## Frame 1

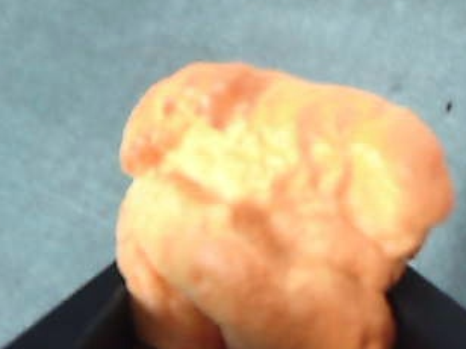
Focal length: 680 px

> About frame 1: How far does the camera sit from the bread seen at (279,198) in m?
It's about 0.095 m away.
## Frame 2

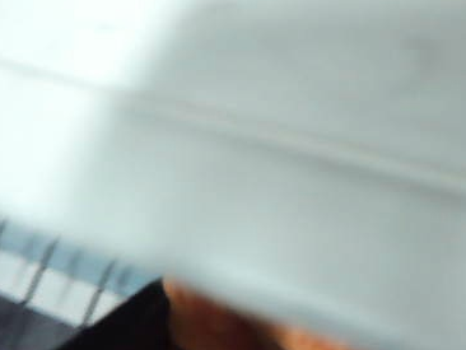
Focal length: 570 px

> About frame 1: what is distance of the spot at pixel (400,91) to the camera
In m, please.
Estimated at 0.301 m.
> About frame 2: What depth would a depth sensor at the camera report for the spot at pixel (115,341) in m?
I'd say 0.094 m.
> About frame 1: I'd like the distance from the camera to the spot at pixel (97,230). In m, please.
Estimated at 0.320 m.
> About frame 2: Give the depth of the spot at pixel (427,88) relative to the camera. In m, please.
Close to 0.099 m.
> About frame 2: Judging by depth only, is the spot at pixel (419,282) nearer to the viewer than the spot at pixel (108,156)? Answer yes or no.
Yes
